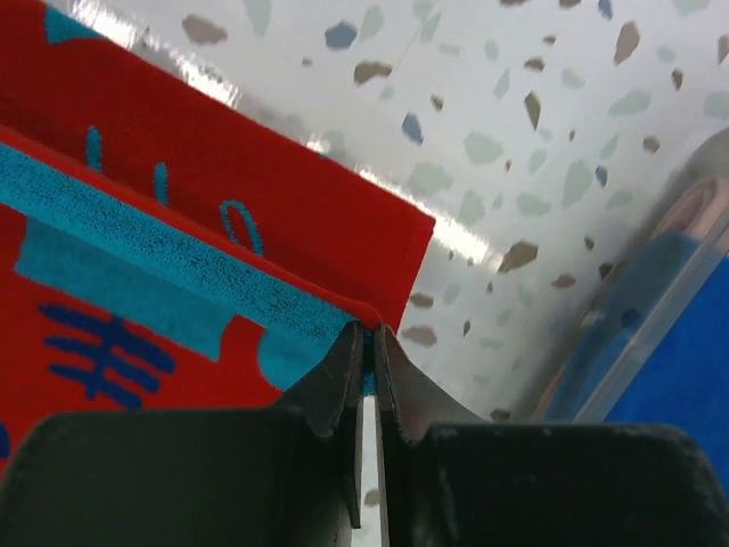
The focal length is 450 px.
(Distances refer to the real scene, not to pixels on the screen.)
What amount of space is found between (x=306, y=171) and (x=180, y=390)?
13.9 centimetres

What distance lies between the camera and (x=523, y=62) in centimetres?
22.9

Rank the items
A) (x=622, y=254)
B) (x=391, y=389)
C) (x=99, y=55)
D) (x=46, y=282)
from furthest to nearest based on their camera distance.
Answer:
1. (x=622, y=254)
2. (x=46, y=282)
3. (x=99, y=55)
4. (x=391, y=389)

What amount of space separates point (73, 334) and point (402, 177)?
193 mm

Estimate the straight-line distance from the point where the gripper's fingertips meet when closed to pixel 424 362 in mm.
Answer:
121

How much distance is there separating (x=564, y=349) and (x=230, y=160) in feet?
0.71

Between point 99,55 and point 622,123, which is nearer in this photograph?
point 99,55

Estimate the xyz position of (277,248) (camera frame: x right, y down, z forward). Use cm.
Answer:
(-4.7, -1.5, 22.1)

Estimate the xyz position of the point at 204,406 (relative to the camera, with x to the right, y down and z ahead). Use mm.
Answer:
(-95, 71, 250)

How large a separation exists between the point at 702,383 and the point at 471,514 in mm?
272

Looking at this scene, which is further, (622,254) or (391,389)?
(622,254)

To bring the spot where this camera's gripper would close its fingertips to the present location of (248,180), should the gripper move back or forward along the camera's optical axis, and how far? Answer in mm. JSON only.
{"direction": "forward", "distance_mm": 67}

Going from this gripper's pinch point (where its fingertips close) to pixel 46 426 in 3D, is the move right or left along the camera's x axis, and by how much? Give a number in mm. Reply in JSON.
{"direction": "left", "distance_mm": 23}

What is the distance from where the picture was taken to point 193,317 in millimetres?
239

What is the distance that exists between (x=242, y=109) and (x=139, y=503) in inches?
8.72

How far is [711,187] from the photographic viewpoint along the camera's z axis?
22.7 cm

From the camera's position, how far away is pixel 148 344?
0.24 m

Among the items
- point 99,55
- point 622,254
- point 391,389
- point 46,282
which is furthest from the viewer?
point 622,254

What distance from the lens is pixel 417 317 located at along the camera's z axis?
0.26 meters

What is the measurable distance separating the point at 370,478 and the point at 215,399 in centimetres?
10.6

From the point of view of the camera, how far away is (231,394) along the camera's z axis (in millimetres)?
250

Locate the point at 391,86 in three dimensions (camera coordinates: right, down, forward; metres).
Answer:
(0.009, -0.098, 0.226)

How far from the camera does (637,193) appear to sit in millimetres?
251

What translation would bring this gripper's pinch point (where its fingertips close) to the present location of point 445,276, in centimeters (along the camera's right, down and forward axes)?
(4.2, -2.0, 10.2)

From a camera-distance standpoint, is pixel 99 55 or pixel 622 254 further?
pixel 622 254

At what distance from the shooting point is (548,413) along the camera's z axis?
0.798 ft

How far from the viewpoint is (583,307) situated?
0.26 meters
